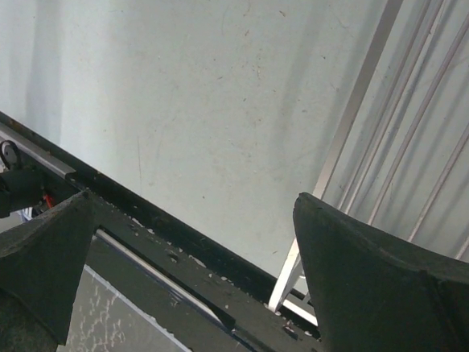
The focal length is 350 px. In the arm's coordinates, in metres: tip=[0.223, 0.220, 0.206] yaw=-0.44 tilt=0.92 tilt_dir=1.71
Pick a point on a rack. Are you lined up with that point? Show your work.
Rack: at (368, 69)
Where the gripper would land if it went straight down: (321, 149)
Offset right in the image ≈ 0.033 m
Offset up in the image ≈ 0.068 m
Image right, in the arm's axes = (cos(yaw), sin(yaw)) = (cos(-0.44), sin(-0.44)) = (0.905, -0.426)
Image up, in the arm's axes = (-sin(yaw), cos(yaw)) = (0.426, 0.905)
Move = offset right * image right + offset up * image up = 0.033 * (0.905, -0.426) + 0.068 * (0.426, 0.905) = (0.059, 0.047) m
Target = tip + move = (0.223, 0.220) + (0.059, 0.047) = (0.282, 0.267) m
Distance to move = sqrt(0.059^2 + 0.047^2) = 0.075 m
Lined up (within 0.02 m)? 0.075 >= 0.02, so no
